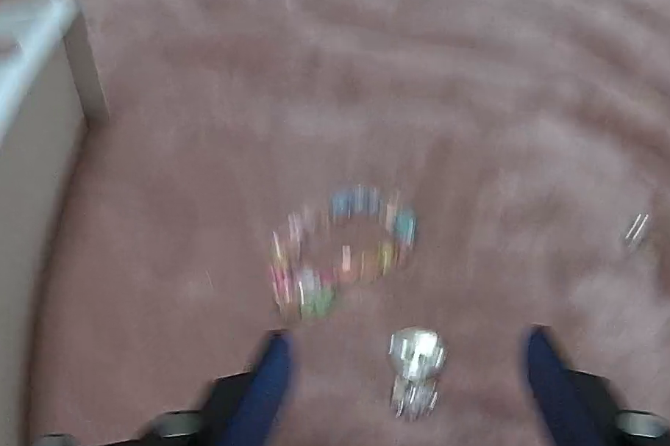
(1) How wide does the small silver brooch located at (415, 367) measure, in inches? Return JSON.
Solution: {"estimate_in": 0.8}
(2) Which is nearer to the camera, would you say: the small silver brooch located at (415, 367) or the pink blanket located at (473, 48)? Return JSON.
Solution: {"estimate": "small silver brooch"}
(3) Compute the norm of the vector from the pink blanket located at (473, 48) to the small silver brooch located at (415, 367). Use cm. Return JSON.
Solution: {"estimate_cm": 25.0}
